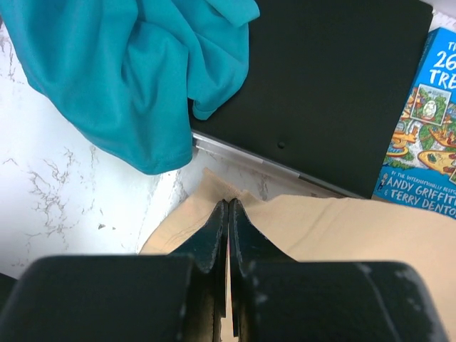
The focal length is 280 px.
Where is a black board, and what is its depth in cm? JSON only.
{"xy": [328, 85], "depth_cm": 30.1}
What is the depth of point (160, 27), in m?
0.24
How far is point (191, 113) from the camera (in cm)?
28.5
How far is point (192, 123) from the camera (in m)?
0.29
